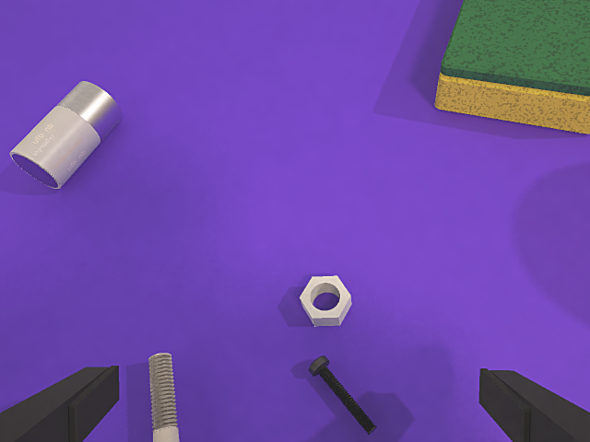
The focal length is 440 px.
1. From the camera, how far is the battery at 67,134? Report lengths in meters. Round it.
0.21 m from the camera.
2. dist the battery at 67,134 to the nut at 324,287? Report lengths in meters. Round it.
Roughly 0.14 m in a straight line.
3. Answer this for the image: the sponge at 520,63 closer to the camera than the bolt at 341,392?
No.
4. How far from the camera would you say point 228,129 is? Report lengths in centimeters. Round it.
The depth is 23 cm.
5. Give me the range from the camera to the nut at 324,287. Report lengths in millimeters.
Roughly 166 mm from the viewpoint.
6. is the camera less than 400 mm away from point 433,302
Yes.
